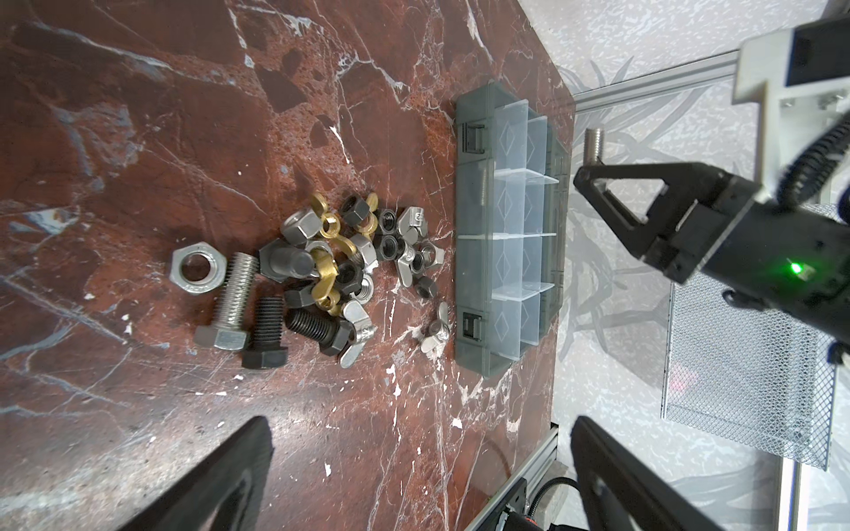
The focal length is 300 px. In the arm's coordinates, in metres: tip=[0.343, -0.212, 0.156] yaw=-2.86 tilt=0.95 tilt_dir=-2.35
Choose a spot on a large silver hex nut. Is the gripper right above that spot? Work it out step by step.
Large silver hex nut: at (202, 249)
Spot straight below the gripper: (258, 349)
Offset right in the image ≈ -0.024 m
Offset up in the image ≈ 0.055 m
Image right, in the arm's axes = (cos(yaw), sin(yaw)) = (cos(-2.86), sin(-2.86)) = (-0.961, -0.278)
Image up, in the arm's axes = (-sin(yaw), cos(yaw)) = (0.278, -0.961)
Move = offset right × image right + offset up × image up = -0.024 × (-0.961, -0.278) + 0.055 × (0.278, -0.961) = (0.038, -0.046) m
Target = tip + move = (0.343, -0.212) + (0.038, -0.046) = (0.381, -0.258) m
Distance to move = √(0.038² + (-0.046)²) = 0.060 m
Lined up (within 0.02 m)? 0.060 ≥ 0.02, so no
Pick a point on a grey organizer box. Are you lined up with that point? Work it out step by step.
Grey organizer box: at (511, 185)
Spot straight below the gripper: (258, 349)
Offset right in the image ≈ 0.281 m
Offset up in the image ≈ 0.124 m
Image right, in the arm's axes = (cos(yaw), sin(yaw)) = (cos(-2.86), sin(-2.86)) = (-0.961, -0.278)
Image up, in the arm's axes = (-sin(yaw), cos(yaw)) = (0.278, -0.961)
Move = offset right × image right + offset up × image up = 0.281 × (-0.961, -0.278) + 0.124 × (0.278, -0.961) = (-0.236, -0.197) m
Target = tip + move = (0.343, -0.212) + (-0.236, -0.197) = (0.107, -0.409) m
Distance to move = √((-0.236)² + (-0.197)²) = 0.307 m
Lined up (within 0.02 m)? 0.307 ≥ 0.02, so no
